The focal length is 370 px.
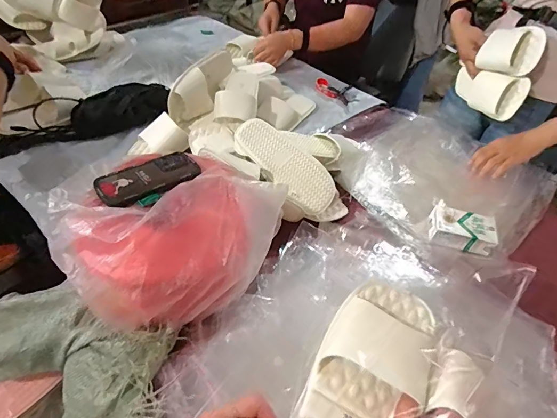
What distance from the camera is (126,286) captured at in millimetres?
471

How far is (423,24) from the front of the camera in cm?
153.6

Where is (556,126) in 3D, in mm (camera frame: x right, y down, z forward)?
(596, -178, 836)

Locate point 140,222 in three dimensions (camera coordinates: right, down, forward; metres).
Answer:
(-0.188, 0.018, 0.492)

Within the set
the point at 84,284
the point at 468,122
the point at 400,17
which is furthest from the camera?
the point at 400,17

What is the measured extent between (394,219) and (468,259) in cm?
15.0

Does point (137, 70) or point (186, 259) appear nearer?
point (186, 259)

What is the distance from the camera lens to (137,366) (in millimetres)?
483

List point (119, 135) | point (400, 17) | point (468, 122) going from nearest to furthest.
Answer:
point (119, 135) → point (468, 122) → point (400, 17)

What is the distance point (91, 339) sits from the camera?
1.704 feet

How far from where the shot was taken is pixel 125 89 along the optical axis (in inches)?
35.87

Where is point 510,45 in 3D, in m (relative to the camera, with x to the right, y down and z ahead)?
(0.523, -0.370, 0.873)

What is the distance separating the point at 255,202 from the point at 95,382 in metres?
0.332

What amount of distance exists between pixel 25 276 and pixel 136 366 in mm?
677

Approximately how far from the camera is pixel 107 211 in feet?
1.684

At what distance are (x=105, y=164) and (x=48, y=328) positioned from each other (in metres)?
0.273

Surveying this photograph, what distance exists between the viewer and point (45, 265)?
0.965 metres

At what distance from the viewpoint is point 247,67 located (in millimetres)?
1026

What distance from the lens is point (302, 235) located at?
2.254 feet

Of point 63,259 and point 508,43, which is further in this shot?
point 508,43

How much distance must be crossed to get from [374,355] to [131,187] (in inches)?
16.79

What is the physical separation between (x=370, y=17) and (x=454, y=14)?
39.3 centimetres

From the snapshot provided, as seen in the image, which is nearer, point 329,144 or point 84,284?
point 84,284
